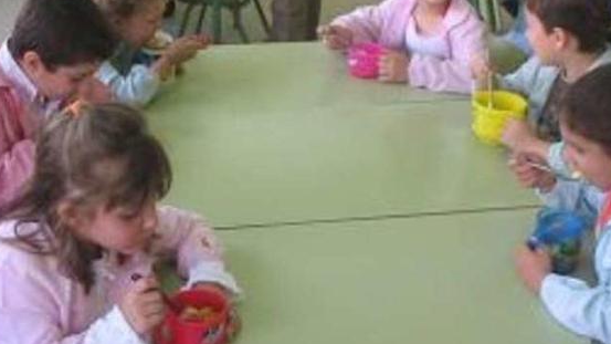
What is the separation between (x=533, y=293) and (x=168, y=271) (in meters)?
0.63

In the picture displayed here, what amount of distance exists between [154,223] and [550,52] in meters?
1.19

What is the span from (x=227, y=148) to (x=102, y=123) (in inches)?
26.7

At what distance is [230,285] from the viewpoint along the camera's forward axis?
159 centimetres

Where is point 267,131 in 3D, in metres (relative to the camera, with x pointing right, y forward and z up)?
(-0.09, 2.24, 0.09)

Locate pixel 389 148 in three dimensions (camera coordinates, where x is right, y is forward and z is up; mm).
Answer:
(188, 2178, 52)

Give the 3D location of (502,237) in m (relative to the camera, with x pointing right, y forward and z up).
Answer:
(0.37, 1.83, -0.12)

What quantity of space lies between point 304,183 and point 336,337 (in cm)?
54

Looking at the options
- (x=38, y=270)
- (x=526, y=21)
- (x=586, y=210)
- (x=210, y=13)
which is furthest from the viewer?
(x=210, y=13)

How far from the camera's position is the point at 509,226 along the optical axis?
1867mm

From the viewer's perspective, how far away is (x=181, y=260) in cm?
167

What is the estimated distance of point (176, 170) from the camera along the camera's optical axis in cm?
204

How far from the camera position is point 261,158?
2109 mm

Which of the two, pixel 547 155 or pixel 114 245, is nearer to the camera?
pixel 114 245

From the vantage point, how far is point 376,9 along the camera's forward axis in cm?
283

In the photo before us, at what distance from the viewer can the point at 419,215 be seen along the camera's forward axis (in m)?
1.90

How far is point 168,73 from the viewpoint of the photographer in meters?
2.47

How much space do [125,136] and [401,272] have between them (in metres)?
0.54

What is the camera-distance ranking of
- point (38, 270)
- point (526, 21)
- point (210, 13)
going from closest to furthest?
point (38, 270) → point (526, 21) → point (210, 13)

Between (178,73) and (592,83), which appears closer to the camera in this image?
(592,83)

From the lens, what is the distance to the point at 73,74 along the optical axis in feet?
6.54

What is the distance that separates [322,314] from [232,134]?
0.74m
